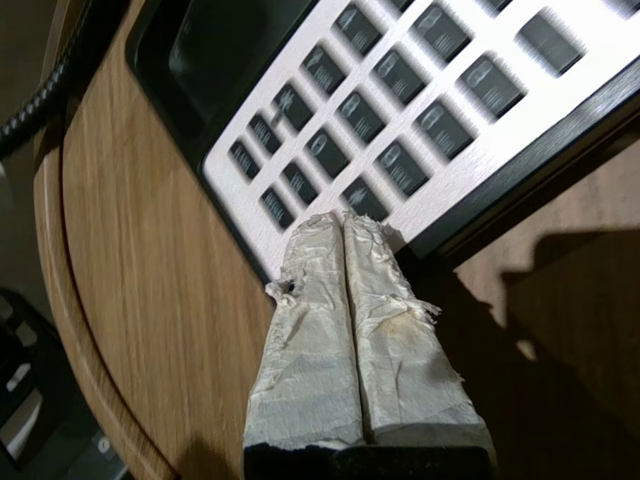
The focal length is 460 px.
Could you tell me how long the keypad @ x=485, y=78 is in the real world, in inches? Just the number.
0.6
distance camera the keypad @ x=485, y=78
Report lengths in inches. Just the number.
4.4
